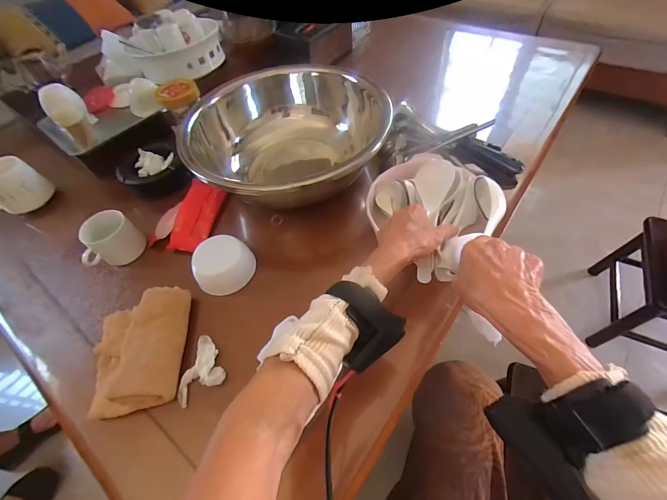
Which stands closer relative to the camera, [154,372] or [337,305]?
[337,305]

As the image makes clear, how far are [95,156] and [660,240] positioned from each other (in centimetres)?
125.7

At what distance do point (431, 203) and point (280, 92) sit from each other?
37.3 centimetres

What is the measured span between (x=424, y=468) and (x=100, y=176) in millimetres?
808

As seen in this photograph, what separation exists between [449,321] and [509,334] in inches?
7.10

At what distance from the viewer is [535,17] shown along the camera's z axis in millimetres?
1324

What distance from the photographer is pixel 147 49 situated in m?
0.735

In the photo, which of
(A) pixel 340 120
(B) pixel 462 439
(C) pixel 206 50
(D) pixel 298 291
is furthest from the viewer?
(C) pixel 206 50

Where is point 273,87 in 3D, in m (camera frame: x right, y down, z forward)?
(-0.113, -0.310, 0.582)

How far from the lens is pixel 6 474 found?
80.9 centimetres

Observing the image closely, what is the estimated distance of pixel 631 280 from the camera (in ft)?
2.733

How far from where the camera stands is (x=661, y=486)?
0.179 meters

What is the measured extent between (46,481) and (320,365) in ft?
3.171

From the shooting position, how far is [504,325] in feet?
0.842

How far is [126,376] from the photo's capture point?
14.76 inches

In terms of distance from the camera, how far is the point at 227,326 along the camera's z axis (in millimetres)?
453

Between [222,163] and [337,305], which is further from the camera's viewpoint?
[222,163]

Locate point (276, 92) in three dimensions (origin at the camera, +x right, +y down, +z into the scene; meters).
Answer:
(-0.109, -0.306, 0.590)

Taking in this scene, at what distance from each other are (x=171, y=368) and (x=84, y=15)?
76.53 inches

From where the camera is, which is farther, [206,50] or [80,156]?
[206,50]

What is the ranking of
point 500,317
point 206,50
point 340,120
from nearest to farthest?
point 500,317 → point 340,120 → point 206,50

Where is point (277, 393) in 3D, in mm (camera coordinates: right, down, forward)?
(-42, 108, 234)

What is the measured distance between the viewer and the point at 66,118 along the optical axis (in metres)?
0.607
